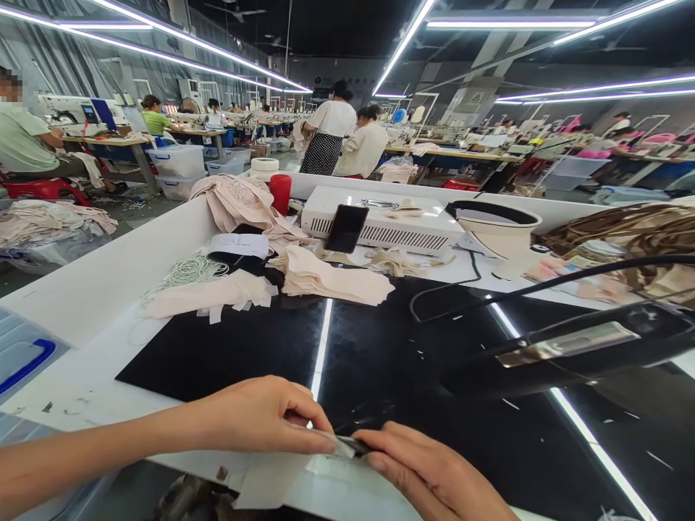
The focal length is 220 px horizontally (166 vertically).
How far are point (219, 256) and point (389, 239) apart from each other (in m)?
0.44

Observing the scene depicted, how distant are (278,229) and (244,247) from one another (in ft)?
0.38

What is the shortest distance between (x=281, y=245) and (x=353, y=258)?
193mm

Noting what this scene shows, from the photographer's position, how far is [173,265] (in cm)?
39.7

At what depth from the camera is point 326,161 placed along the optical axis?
7.409 ft

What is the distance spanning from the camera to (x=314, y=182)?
2.580ft

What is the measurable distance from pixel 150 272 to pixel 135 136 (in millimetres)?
2384

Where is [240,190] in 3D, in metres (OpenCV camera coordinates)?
(-0.256, -0.233, 0.502)

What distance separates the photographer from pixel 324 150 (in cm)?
215.0

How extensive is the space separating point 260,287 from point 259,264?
0.10 meters

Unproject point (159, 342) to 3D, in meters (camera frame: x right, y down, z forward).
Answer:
(-0.281, 0.168, 0.276)

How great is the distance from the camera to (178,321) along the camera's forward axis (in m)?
0.30

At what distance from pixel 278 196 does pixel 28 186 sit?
208.5 centimetres

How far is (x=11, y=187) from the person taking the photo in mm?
933

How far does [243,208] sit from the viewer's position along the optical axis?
50.2 cm

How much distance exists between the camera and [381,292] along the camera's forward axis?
1.630 ft

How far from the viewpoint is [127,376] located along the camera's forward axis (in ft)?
0.73

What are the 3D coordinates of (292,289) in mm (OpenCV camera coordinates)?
(-102, 73, 413)

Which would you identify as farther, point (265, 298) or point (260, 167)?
point (260, 167)
